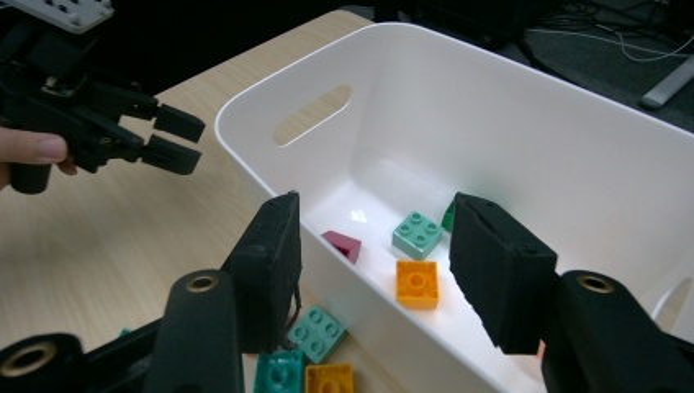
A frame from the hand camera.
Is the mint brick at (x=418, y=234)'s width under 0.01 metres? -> no
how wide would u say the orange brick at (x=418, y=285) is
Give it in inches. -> Looks like 1.2 inches.
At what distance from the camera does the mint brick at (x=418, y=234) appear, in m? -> Roughly 0.300 metres from the viewpoint.
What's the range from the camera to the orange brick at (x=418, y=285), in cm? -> 27.9 centimetres, roughly.
